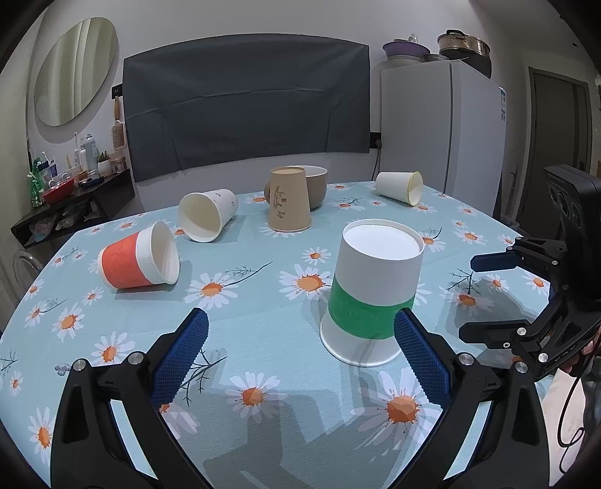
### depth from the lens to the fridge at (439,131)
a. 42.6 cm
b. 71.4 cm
b. 71.4 cm

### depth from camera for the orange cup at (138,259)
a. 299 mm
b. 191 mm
b. 191 mm

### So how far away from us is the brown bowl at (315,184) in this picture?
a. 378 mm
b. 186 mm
a. 378 mm

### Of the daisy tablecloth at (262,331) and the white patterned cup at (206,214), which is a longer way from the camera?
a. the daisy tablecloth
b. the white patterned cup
b. the white patterned cup

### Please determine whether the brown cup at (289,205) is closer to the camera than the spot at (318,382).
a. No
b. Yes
a. No

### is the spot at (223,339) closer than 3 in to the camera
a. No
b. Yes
a. No

